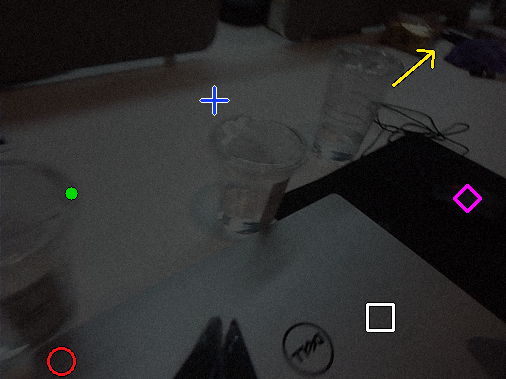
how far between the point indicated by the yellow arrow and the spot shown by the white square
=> 98.0 cm
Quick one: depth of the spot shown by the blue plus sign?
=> 61.5 cm
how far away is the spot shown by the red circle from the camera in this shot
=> 24.3 cm
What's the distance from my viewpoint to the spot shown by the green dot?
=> 22.9 cm
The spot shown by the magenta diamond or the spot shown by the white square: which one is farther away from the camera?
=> the spot shown by the magenta diamond
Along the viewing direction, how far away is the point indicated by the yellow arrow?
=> 104.1 cm
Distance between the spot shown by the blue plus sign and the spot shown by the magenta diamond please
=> 40.8 cm
